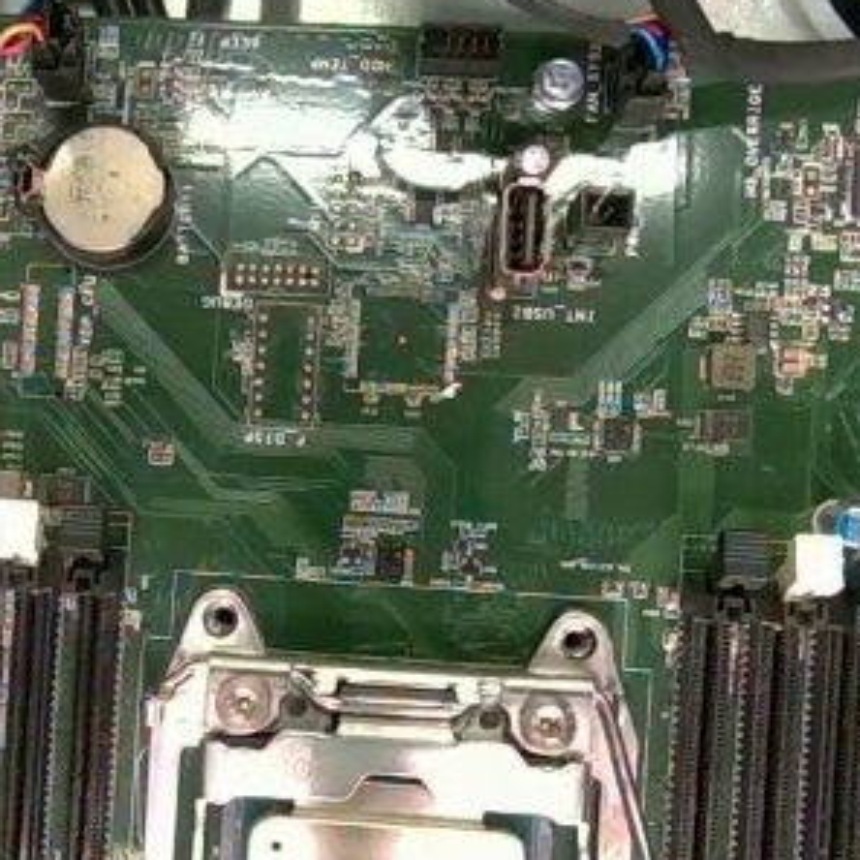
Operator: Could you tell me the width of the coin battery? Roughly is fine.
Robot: 2 centimeters
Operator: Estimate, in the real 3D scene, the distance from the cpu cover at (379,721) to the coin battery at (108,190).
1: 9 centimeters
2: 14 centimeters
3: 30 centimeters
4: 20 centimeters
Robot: 1: 9 centimeters
